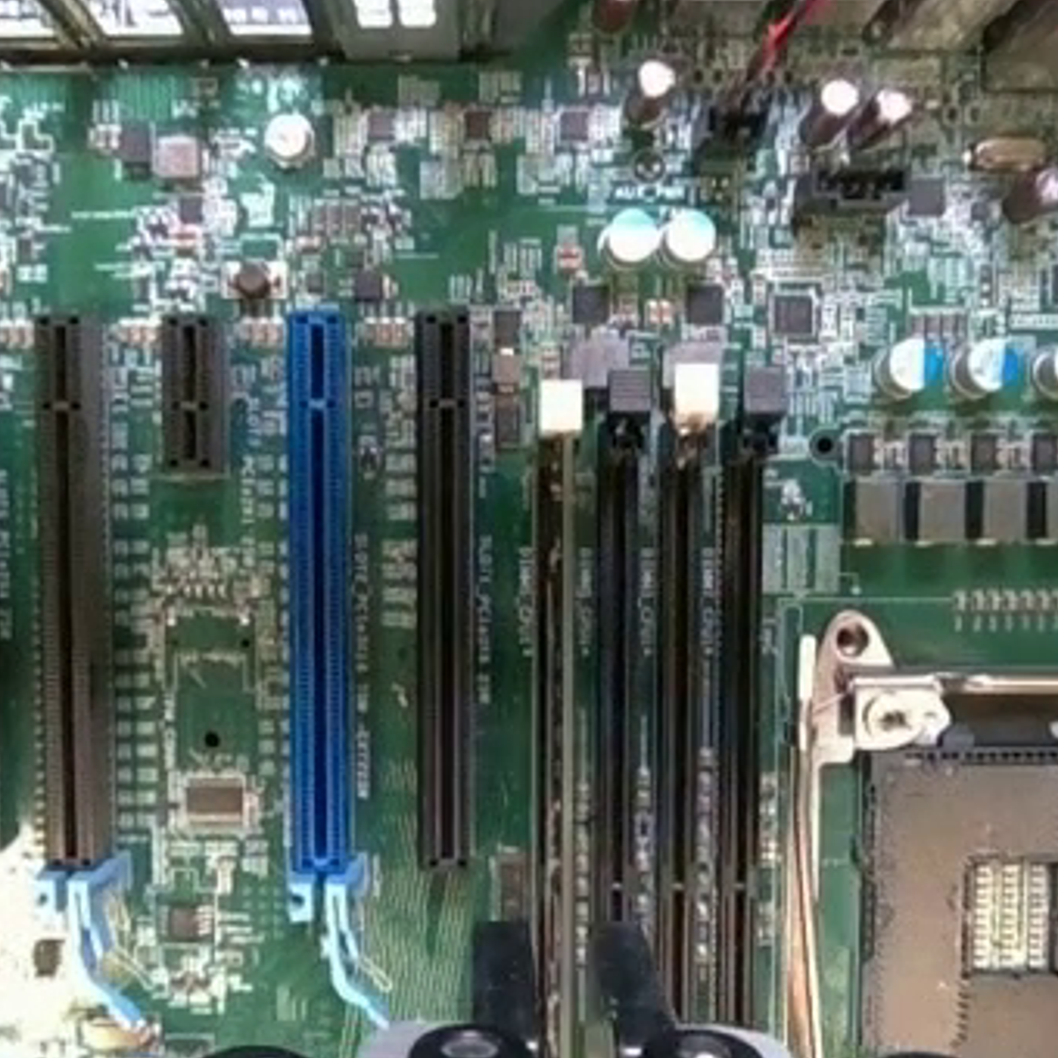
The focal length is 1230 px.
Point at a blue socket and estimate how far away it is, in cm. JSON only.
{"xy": [318, 599], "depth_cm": 19.9}
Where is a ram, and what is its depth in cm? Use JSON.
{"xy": [558, 692], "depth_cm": 20.2}
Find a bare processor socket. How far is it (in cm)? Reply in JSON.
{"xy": [1015, 897], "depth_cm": 20.5}
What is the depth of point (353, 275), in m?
0.200
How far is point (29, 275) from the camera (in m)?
0.201
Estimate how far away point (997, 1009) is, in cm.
20.6
